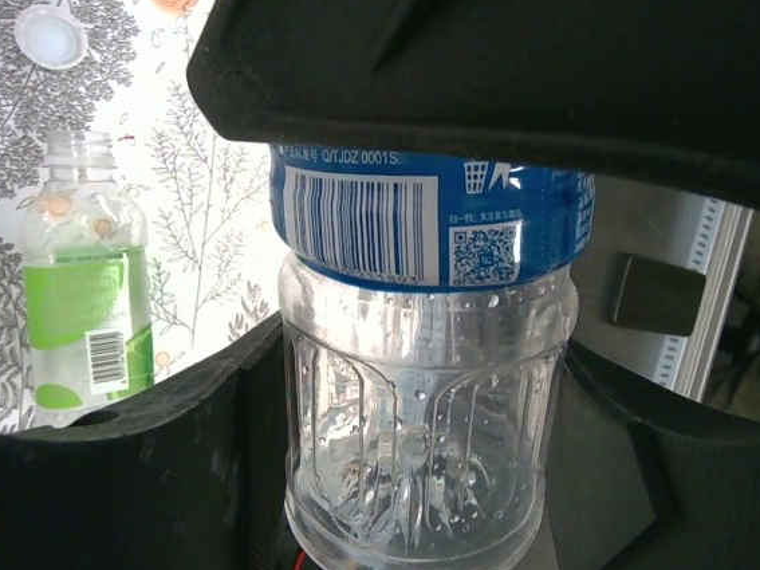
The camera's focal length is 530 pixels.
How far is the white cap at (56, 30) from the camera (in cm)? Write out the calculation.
Real span ≈ 3.2 cm
Edge pixels: (29, 58), (71, 16)
Apparent span = √((71 - 29)² + (58 - 16)²) = 59 px
Depth = focal length · real span / apparent span = 530 · 3.2 / 59 = 28.7 cm
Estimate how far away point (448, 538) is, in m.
0.10
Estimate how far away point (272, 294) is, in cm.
36.3
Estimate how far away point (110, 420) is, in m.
0.07
